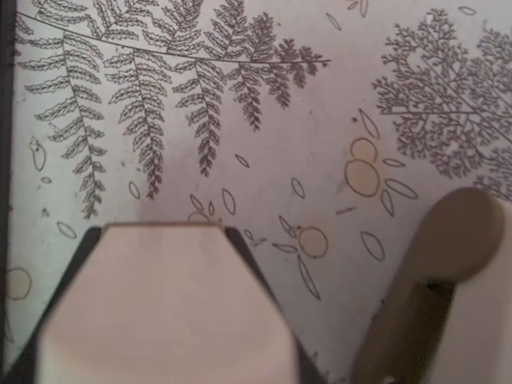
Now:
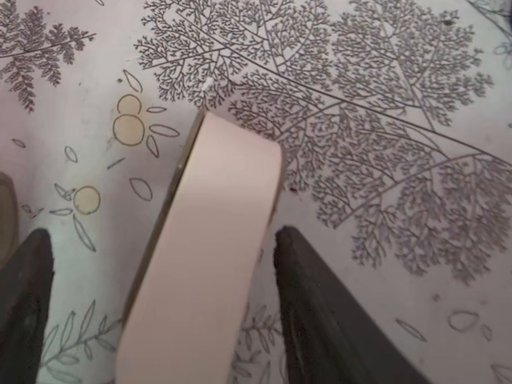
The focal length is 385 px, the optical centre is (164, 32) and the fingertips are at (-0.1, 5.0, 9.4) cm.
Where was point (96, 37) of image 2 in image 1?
[330, 64]
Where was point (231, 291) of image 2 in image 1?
out of view
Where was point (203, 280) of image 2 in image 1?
out of view
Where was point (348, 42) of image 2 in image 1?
out of view
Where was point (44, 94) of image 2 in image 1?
[271, 114]
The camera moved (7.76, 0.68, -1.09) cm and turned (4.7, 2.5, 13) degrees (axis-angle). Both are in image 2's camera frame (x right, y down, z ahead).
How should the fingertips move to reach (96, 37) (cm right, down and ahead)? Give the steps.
Match in image 1: (330, 64)
Lens distortion: small
With the camera's turn undone = (330, 64) rotated by (-4.7, -2.5, -13) degrees = (318, 59)
Shift in x = 318 - 96 = 222 px
Pixels from centre = 318 - 164 = 154 px
Depth = (focal length × move right - pixels from centre × move ahead) / shift = (385 × 7.76 - 154 × (-1.09)) / 222 = (2987.6 - (-167.86)) / 222 = 3155.46 / 222 = 14.2 cm
Right of the camera = (x - centre x) × depth / focal length = (96 - 164) × 14.2 / 385 = -2.5 cm
Down from the camera = (y - centre y) × depth / focal length = (37 - 32) × 14.2 / 385 = 0.2 cm
From the fingertips = (right, down, depth) - fingertips = (-2.5, 0.2, 14.2) - (-0.1, 5.0, 9.4) = (-2.4, -4.8, 4.8) cm
Would the fingertips close on that exact spot? no
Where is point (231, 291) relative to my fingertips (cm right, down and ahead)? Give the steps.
Match in image 1: out of view, so can't triangulate
Depth by eye ≈ 8.3 cm
Right of the camera ≈ 1.4 cm
Down from the camera ≈ 5.2 cm
From the fingertips = (right, down, depth) - fingertips = (1.4, 5.2, 8.3) - (-0.1, 5.0, 9.4) = (1.5, 0.2, -1.1) cm
Would the fingertips close on that exact spot? yes
